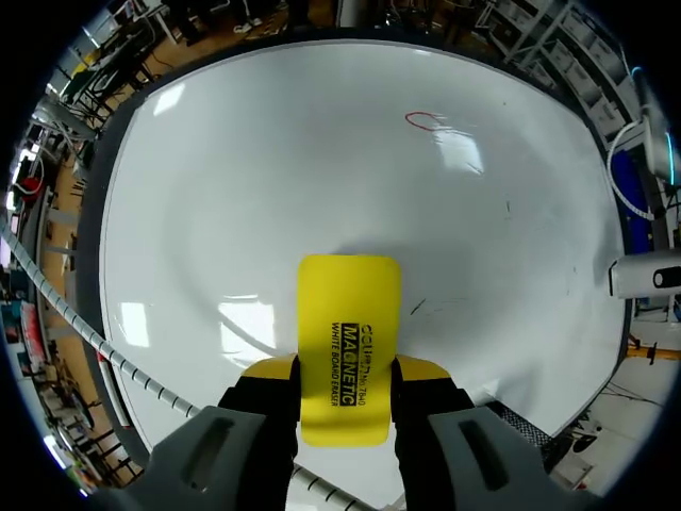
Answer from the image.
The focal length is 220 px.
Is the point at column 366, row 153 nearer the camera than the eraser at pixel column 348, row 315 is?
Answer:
no
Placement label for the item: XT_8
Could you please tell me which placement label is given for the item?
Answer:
XT_8
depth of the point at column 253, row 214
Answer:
16 cm
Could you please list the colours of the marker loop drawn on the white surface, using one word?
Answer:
Red
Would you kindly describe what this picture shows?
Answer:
A wrist-view fisheye image shows a gripper holding a yellow whiteboard eraser over a glossy white surface with a few marks on it, in a cluttered room.
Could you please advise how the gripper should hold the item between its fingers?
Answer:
Gently but firmly, by its sides
